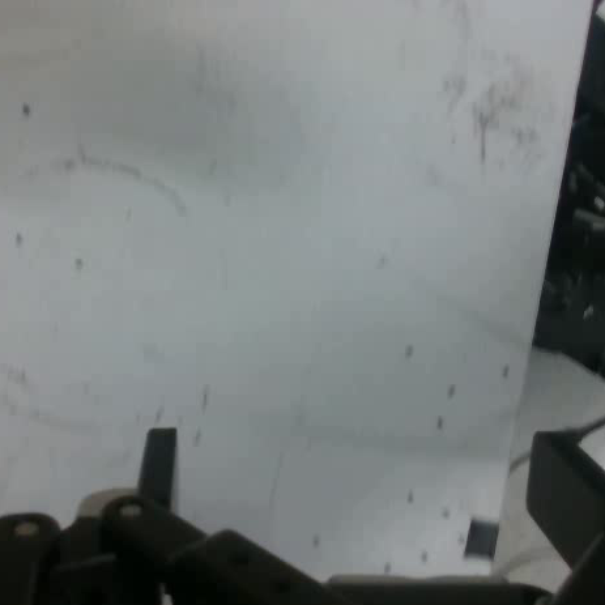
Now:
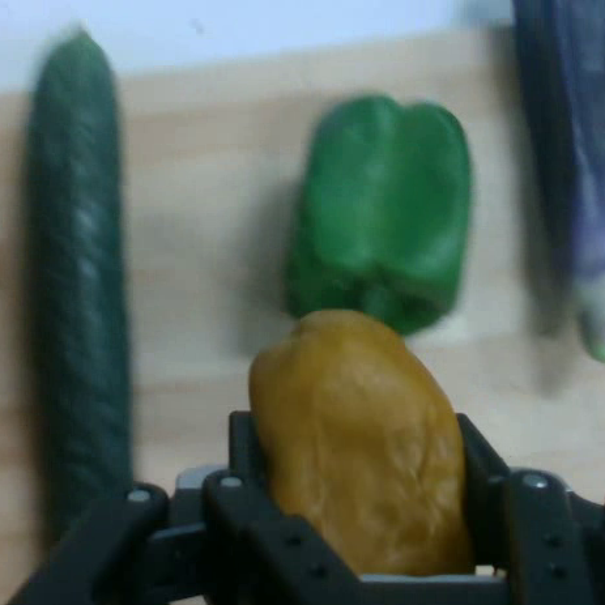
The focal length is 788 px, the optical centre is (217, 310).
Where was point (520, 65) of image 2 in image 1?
out of view
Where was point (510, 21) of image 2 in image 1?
out of view
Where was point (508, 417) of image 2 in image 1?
out of view
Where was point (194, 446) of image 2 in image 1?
out of view
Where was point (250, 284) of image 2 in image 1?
out of view
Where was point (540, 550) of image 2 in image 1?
on the gripper
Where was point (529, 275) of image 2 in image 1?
out of view
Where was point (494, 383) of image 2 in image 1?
out of view
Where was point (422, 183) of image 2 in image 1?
out of view
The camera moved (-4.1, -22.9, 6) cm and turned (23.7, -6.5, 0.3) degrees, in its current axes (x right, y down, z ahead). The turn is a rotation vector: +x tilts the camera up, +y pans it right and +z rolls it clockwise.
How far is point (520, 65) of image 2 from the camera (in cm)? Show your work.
Same point in image 1: out of view, so can't triangulate
Depth ≈ 34.9 cm
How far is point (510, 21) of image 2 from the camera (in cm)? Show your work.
Same point in image 1: out of view, so can't triangulate
Depth ≈ 36.1 cm
